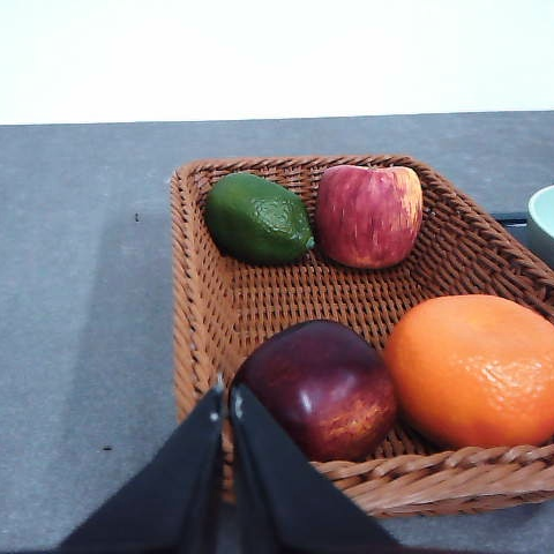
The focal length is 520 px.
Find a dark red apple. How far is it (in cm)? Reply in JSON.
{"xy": [322, 386], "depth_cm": 19.8}
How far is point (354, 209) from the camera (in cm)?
33.3
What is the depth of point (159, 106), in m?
0.690
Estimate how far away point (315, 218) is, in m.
0.363
